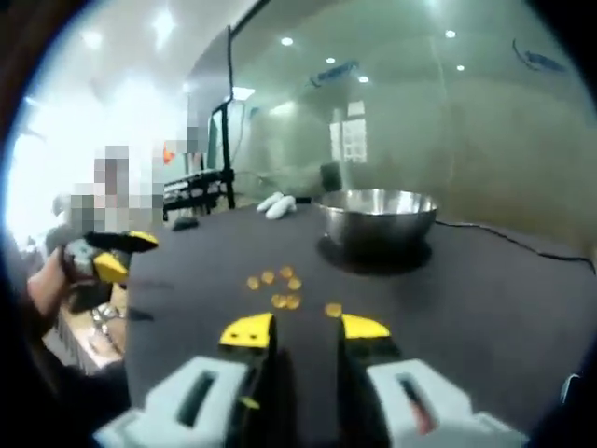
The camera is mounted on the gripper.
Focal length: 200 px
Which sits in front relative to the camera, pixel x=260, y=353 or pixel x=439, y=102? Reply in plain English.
Pixel x=260, y=353 is in front.
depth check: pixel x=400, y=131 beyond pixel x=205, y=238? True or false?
true
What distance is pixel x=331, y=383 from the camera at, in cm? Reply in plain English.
Roughly 11.1 centimetres.
